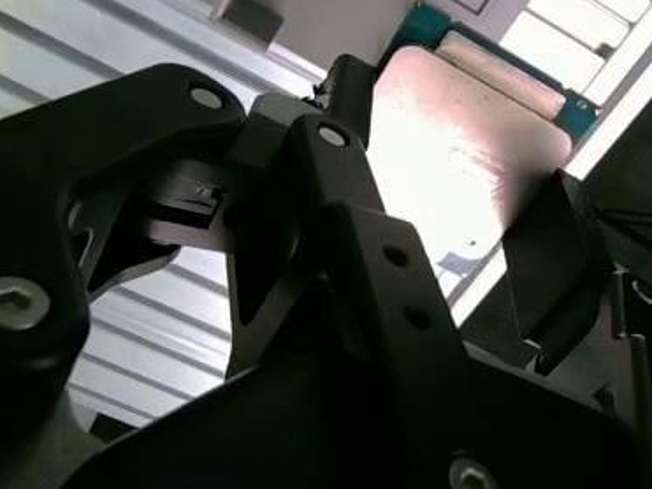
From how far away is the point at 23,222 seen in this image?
77 millimetres

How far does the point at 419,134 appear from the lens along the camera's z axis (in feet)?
0.467

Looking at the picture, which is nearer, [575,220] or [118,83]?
[118,83]

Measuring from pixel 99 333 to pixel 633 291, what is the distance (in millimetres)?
491

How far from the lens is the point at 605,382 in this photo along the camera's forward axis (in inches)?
3.91

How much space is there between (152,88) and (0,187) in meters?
0.032

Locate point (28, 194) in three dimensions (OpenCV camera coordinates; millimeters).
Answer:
(-32, -6, 80)

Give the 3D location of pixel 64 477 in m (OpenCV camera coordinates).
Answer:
(-0.023, 0.021, 0.067)

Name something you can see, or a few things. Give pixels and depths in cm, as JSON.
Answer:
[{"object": "lid", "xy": [459, 148], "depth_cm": 14.4}]

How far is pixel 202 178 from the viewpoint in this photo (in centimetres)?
10.7

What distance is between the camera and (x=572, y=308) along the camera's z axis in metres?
0.128

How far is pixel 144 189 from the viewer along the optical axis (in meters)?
0.106

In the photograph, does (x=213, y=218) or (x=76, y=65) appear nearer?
(x=213, y=218)

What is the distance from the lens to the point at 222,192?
11.0cm

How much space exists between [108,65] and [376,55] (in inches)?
6.30

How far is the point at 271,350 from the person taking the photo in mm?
97

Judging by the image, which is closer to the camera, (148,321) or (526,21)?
(526,21)
